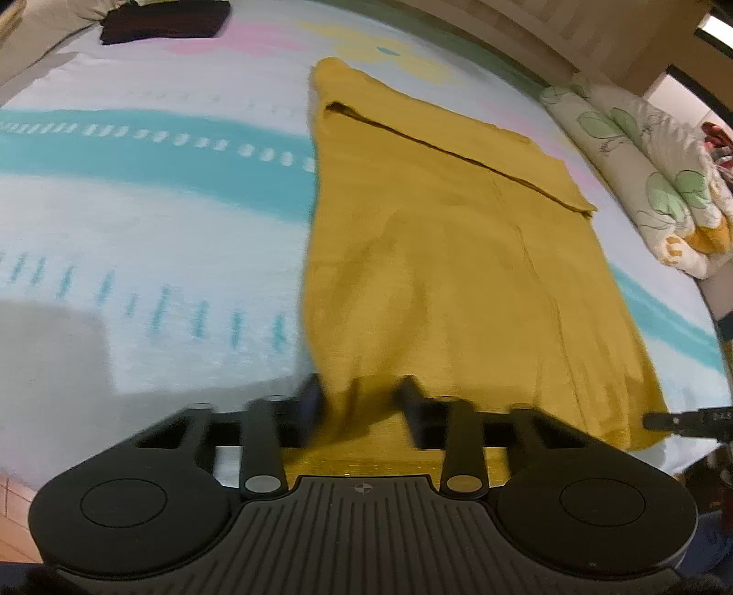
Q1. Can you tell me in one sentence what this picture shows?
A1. A mustard-yellow piece of cloth lies on a bed with a patterned sheet, with a black gripper in the foreground and part of another at the right edge.

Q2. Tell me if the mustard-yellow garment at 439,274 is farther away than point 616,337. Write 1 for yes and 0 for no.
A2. 0

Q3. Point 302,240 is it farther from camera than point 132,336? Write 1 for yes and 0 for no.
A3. 1

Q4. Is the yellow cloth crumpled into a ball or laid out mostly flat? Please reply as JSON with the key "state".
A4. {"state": "laid out mostly flat"}

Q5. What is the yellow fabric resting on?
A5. A bed with a patterned sheet

